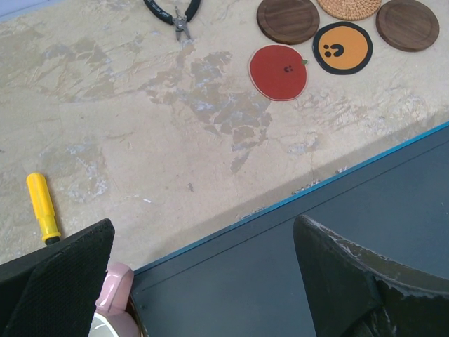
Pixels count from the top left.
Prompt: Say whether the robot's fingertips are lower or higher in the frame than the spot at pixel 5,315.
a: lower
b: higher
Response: b

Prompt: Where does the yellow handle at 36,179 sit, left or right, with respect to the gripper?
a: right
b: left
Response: b

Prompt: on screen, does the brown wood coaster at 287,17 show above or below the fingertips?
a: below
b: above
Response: b

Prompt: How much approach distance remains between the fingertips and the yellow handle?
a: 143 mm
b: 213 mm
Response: a

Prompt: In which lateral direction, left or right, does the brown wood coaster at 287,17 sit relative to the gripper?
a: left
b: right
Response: b

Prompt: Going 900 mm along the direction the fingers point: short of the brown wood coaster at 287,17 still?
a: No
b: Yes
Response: a

